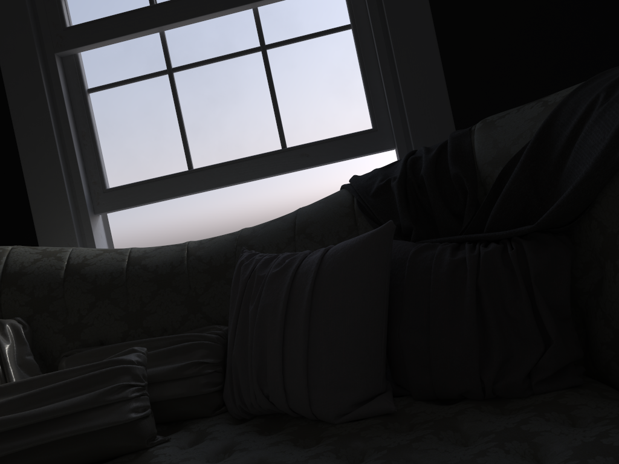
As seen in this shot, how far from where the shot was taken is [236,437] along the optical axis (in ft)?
4.18

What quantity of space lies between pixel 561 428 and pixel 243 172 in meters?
1.68

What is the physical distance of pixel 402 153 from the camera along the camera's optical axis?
221 cm

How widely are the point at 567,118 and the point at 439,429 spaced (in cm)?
78

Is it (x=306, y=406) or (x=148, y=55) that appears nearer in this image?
(x=306, y=406)

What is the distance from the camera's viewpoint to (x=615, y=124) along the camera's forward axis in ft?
3.62

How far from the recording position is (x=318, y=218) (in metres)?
1.73

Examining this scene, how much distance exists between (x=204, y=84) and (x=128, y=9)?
455mm

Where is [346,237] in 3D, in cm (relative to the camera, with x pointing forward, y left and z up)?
(165, -11, 2)

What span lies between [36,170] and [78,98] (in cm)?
37

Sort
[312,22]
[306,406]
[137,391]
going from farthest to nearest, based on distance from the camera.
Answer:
[312,22] → [137,391] → [306,406]

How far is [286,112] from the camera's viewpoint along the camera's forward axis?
233cm

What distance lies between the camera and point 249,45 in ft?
7.68

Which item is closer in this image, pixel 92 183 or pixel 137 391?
pixel 137 391

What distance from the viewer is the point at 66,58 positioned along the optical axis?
2.39 m

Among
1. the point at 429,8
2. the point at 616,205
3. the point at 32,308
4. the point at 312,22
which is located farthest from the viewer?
the point at 312,22

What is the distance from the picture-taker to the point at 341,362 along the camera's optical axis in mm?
1243

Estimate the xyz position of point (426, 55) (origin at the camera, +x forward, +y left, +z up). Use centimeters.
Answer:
(216, -47, 75)

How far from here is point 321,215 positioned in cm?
173

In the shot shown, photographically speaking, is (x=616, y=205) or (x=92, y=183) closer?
(x=616, y=205)

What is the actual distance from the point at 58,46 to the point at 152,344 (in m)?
1.51

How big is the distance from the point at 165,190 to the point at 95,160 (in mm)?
349

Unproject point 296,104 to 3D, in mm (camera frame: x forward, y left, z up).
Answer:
(2327, 56, 599)
